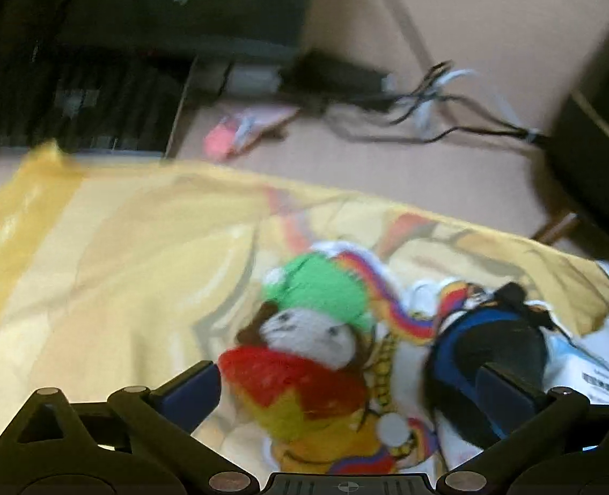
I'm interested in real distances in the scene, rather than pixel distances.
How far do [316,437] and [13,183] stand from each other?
13.02 inches

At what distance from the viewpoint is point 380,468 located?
0.676 ft

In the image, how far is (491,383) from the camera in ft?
0.36

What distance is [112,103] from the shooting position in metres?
0.33

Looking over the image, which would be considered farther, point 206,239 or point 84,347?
point 206,239

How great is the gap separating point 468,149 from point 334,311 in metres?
0.33

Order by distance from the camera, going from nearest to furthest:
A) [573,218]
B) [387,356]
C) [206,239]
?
[387,356]
[206,239]
[573,218]

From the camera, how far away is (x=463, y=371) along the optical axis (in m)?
0.24

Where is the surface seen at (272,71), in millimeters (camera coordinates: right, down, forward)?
(-39, -196, 420)

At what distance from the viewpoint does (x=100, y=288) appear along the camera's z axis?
0.822 feet

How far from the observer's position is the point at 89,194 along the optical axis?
0.990 feet

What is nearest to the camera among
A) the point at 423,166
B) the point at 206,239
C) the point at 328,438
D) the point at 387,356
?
the point at 328,438

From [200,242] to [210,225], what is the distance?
1.8 centimetres

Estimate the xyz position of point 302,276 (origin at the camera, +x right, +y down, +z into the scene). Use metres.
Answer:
(-0.001, 0.017, 0.240)

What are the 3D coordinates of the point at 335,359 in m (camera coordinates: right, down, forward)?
(0.014, 0.053, 0.184)

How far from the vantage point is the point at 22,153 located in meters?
0.31

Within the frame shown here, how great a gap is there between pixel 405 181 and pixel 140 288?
26.4 centimetres

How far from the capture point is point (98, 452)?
0.06 m

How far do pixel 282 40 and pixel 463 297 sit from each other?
25.5 centimetres

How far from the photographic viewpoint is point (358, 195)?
0.35 meters

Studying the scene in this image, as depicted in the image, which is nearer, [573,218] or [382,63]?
[573,218]

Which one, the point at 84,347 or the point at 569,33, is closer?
the point at 84,347

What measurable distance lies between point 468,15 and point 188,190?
36.9 cm
